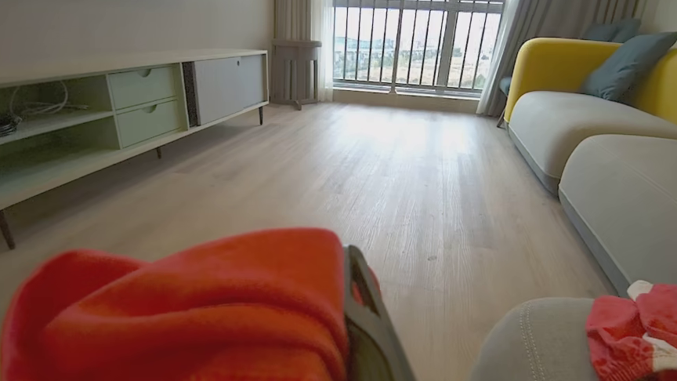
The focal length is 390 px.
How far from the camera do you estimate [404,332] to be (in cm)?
92.5

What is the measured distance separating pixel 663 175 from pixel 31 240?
188.4cm

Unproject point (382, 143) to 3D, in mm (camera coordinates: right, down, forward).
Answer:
(282, -295, 2470)

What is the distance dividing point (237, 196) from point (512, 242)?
1073 mm

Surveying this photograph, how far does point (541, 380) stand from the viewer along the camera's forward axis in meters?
0.391

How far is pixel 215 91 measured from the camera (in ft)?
6.701

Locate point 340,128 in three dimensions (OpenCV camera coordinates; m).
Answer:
(0.014, -0.445, 2.781)

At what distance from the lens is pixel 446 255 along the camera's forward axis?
124.9 cm

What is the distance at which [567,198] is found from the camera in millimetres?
1443

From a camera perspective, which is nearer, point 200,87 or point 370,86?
point 200,87

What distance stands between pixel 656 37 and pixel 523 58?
2.403ft

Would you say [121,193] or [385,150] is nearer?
[121,193]

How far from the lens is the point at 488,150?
2.412 meters

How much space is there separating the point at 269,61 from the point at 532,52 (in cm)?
207.4

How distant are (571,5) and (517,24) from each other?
40.3 centimetres

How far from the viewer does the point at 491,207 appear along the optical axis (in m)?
1.616

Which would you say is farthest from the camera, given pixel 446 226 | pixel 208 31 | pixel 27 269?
pixel 208 31

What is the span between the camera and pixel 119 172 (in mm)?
1822

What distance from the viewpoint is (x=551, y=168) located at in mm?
1672

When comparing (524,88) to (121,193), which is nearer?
(121,193)

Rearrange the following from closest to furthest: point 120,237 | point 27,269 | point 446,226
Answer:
point 27,269 < point 120,237 < point 446,226

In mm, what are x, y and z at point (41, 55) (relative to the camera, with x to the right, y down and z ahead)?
(-1221, -557, 1537)

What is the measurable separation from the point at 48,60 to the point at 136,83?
1.327 ft
